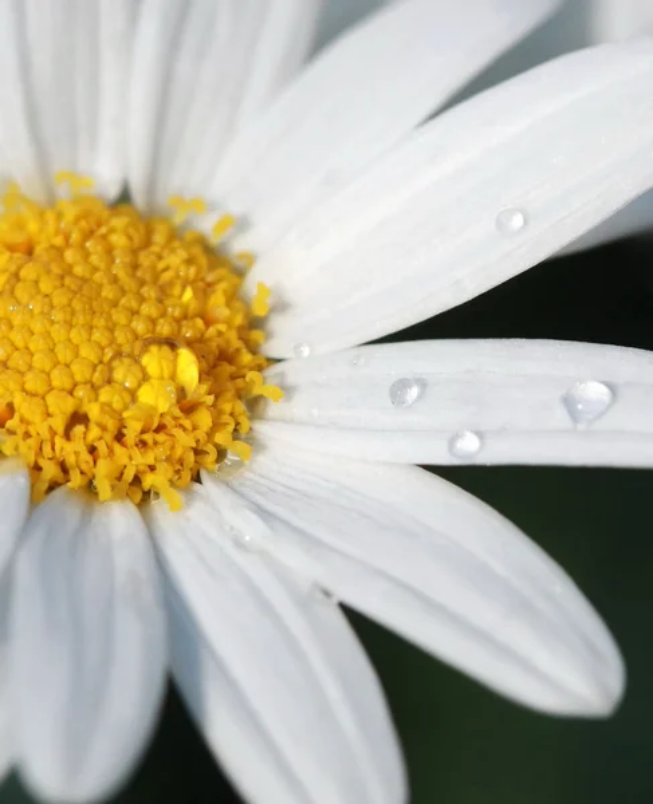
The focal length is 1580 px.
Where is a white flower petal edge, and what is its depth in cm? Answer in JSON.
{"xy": [432, 571], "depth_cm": 6.3}
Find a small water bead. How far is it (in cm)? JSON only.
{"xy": [587, 401], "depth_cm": 6.6}
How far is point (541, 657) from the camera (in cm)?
6.0
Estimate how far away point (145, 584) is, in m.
0.06
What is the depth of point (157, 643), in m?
0.06
